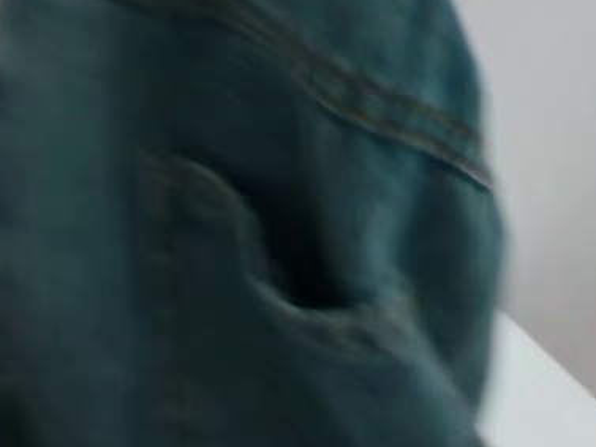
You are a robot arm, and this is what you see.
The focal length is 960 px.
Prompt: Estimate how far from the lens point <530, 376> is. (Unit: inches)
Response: about 25.6 in

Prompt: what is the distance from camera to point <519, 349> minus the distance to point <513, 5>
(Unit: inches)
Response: about 4.0 in

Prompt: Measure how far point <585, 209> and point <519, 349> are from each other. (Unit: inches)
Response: about 6.3 in

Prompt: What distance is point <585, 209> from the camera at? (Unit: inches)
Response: about 30.8 in

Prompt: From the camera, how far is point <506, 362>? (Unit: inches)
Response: about 25.5 in

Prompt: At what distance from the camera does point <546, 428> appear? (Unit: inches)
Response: about 23.2 in

